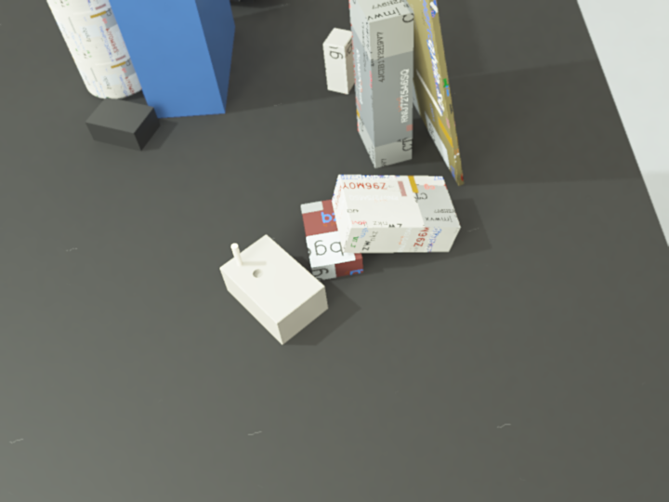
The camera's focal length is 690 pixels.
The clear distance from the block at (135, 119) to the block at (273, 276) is 173 millimetres.
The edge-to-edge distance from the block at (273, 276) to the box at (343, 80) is 191 millimetres.
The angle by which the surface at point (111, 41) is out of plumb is 0°.
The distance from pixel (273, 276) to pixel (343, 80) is 227 millimetres.
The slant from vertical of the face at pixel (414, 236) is 0°.
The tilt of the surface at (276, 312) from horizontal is 1°.
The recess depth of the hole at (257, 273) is 4 millimetres.
